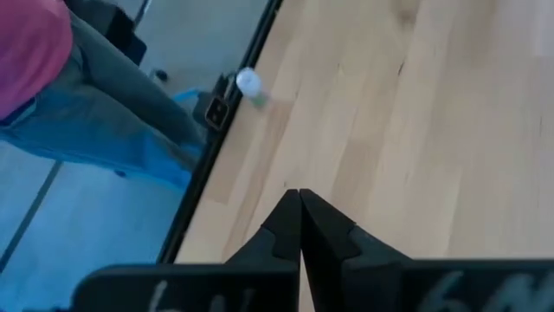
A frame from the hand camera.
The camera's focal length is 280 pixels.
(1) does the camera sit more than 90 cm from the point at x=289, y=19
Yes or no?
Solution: no
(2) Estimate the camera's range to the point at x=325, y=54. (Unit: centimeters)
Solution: approx. 45.2 cm
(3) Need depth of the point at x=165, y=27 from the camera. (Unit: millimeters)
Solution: approx. 1981 mm
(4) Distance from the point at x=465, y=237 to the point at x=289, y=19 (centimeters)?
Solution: approx. 43.1 cm
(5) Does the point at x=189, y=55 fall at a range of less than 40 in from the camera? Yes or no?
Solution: no
